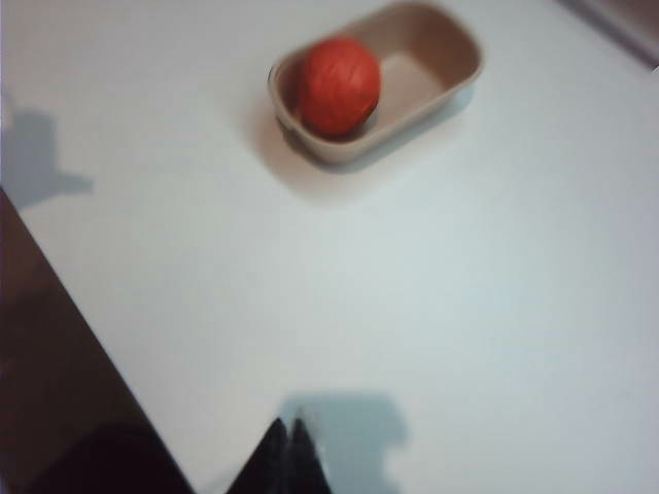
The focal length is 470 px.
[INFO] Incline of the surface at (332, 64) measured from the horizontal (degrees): 13
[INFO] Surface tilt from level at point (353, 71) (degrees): 22
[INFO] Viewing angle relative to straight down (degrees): 25
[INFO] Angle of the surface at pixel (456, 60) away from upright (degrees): 21
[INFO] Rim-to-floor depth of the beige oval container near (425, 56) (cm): 4.9
